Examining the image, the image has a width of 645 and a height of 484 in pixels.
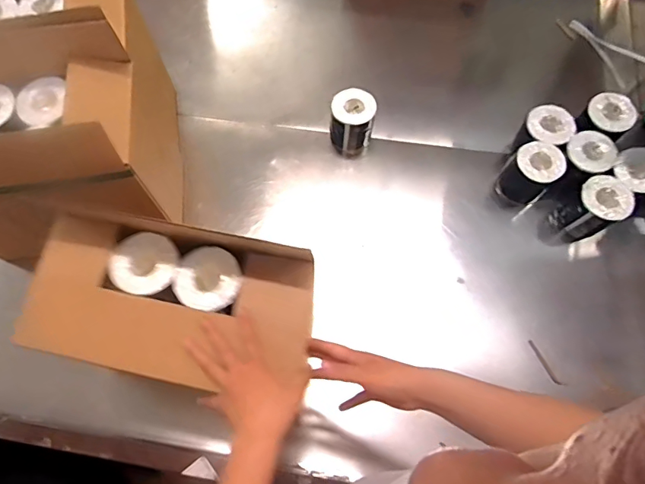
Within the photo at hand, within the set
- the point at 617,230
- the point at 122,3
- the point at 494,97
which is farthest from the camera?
the point at 494,97

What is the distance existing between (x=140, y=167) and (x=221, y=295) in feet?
0.92

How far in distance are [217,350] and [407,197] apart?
2.012 feet

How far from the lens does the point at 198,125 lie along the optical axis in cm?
107.8

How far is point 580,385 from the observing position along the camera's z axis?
0.93m

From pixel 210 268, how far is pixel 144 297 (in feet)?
0.33

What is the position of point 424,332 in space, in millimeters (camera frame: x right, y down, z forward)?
(221, 200, 1029)

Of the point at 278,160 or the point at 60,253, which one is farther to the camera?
the point at 278,160

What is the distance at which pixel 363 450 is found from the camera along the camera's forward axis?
0.88m

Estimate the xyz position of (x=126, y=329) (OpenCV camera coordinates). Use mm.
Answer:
(-267, 120, 613)

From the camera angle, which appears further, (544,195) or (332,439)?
(544,195)

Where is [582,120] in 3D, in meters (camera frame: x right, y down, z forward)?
(0.542, -0.254, 1.002)

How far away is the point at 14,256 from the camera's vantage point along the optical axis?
91.3cm

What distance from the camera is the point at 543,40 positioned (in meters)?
1.28

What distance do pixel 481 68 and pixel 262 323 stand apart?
1.15 metres

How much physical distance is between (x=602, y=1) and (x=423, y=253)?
947 millimetres

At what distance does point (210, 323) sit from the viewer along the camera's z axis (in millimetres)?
602

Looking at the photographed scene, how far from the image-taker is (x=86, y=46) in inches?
28.73

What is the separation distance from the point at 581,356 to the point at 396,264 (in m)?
0.41

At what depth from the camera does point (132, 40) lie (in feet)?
2.59

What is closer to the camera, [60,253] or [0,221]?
[60,253]

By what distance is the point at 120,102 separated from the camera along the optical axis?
28.31 inches

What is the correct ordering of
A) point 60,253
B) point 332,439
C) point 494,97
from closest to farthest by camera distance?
point 60,253 < point 332,439 < point 494,97
